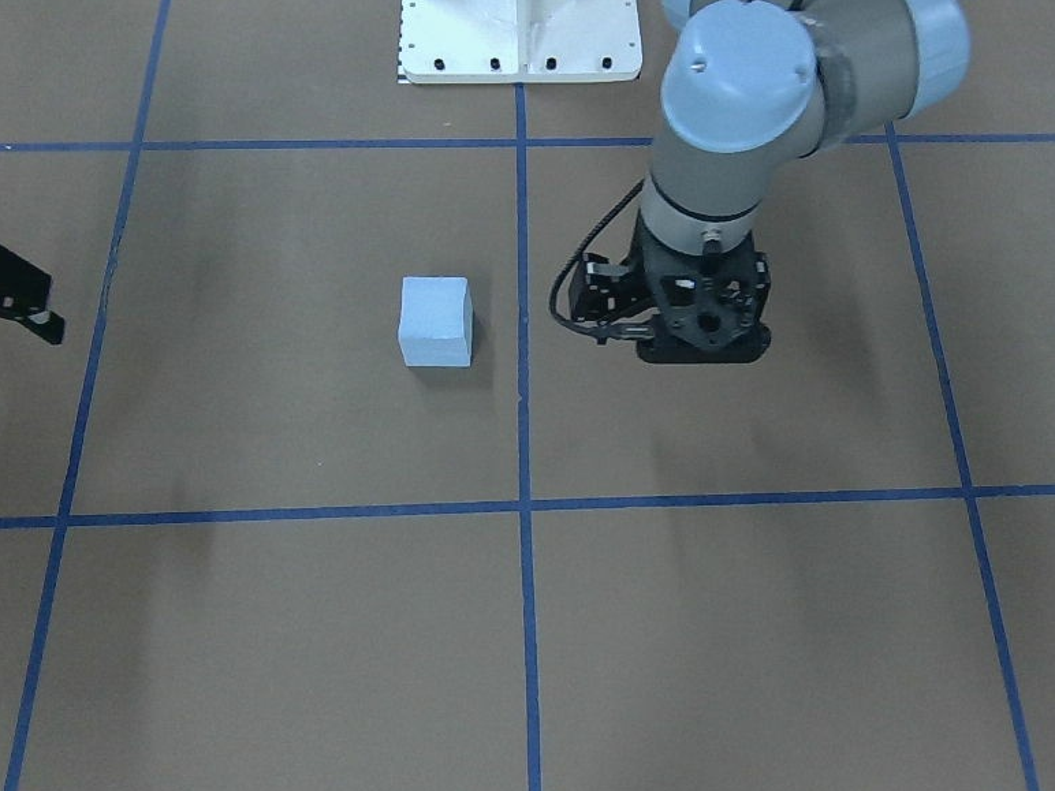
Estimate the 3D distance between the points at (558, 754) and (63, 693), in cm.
39.8
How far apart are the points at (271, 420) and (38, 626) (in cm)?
24.8
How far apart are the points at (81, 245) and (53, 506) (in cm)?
26.5
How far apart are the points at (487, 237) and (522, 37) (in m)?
0.226
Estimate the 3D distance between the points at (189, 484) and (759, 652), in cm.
51.3
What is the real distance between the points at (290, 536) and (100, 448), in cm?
19.4
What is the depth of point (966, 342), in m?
0.924
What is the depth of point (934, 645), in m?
0.803
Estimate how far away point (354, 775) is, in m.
0.741
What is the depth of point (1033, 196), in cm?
100.6
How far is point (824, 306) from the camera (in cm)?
93.3
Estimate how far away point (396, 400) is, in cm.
87.4
